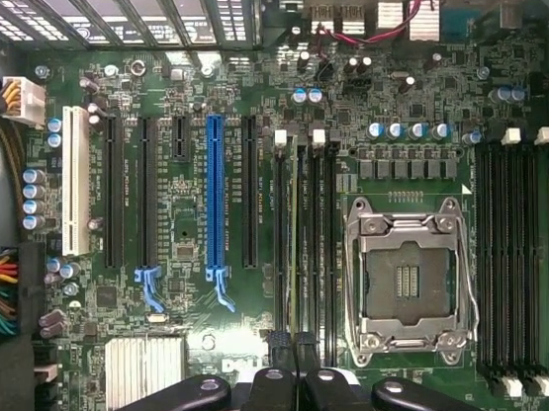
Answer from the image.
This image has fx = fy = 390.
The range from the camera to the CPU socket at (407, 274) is 9 inches.
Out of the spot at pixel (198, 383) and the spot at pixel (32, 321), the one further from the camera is the spot at pixel (32, 321).
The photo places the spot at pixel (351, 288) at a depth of 9 inches.
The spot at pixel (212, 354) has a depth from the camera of 9 inches.
